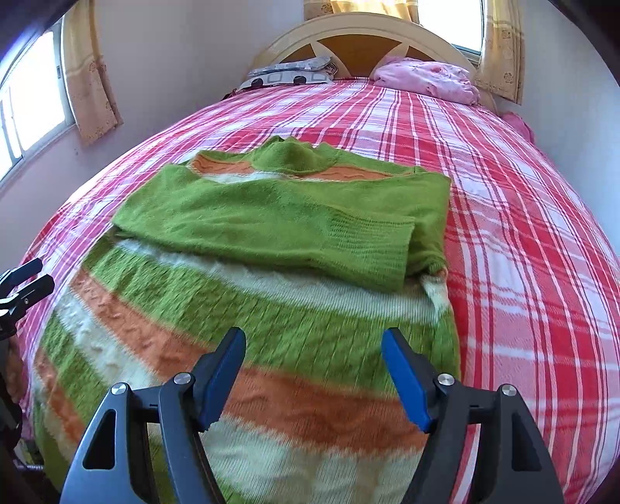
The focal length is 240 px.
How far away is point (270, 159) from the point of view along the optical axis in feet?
0.911

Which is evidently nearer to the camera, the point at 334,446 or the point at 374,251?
the point at 334,446

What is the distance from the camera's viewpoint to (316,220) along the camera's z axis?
188 millimetres

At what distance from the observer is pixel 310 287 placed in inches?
6.09

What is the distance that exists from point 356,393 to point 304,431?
33mm

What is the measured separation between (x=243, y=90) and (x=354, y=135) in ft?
4.131

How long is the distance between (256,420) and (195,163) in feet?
1.184

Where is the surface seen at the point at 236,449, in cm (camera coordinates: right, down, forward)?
(-3.7, 8.9, 8.6)

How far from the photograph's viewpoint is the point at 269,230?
0.611 feet

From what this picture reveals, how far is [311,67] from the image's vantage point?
102.3 cm

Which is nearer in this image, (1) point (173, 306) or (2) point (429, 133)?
(1) point (173, 306)

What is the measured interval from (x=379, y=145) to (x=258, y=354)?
349mm

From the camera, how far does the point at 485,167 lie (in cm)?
29.1

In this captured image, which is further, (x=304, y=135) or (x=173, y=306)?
(x=304, y=135)

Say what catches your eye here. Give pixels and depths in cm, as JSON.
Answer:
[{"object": "collar", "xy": [294, 154], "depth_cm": 27.1}]

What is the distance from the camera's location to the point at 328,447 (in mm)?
87

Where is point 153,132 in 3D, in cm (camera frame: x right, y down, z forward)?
(-116.5, -98.6, 125.2)

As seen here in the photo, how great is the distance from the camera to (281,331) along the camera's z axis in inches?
5.20
